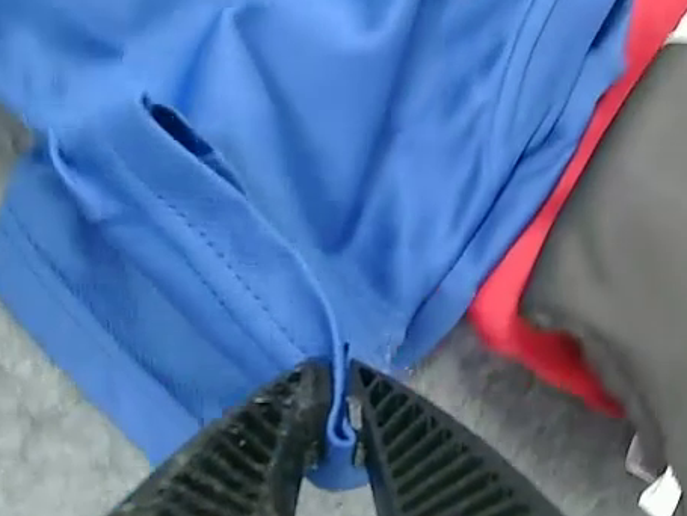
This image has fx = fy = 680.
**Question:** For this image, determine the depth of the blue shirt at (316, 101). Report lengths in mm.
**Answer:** 189 millimeters.

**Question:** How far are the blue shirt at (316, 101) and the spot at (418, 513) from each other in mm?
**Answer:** 125 millimeters.

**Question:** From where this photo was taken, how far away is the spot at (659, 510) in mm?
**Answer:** 206 millimeters.

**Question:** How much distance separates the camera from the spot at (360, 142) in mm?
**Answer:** 191 millimeters.

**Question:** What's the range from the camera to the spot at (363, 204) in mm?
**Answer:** 197 millimeters.

